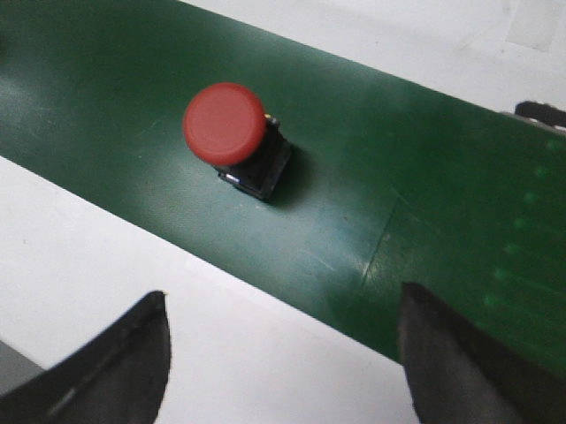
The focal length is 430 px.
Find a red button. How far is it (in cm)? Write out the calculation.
Location: (225, 115)
Endpoints: (201, 158), (247, 89)
Size in pixels = sqrt((247 - 201)^2 + (158 - 89)^2) = 83 px
Actual size ≈ 3.6 cm
Depth = focal length * actual size / size in pixels = 430 * 3.6 / 83 = 18.7 cm
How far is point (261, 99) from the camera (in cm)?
26.8
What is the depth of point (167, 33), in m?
0.289
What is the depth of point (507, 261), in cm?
22.8
